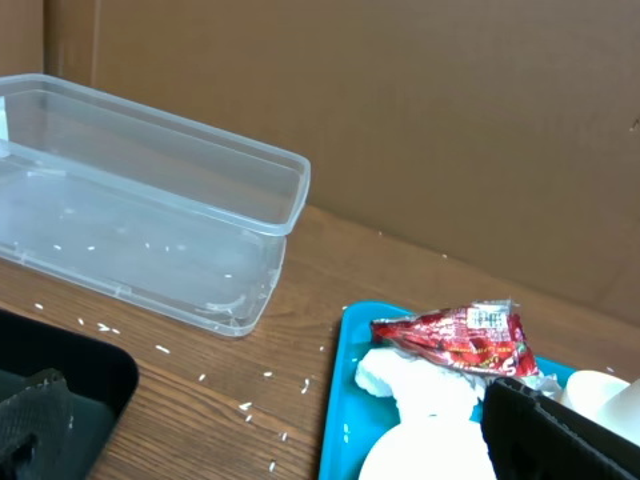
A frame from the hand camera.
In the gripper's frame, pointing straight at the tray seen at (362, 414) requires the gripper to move down.
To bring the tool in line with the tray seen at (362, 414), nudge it right.
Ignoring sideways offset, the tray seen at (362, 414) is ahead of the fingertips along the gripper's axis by 15.8 centimeters.
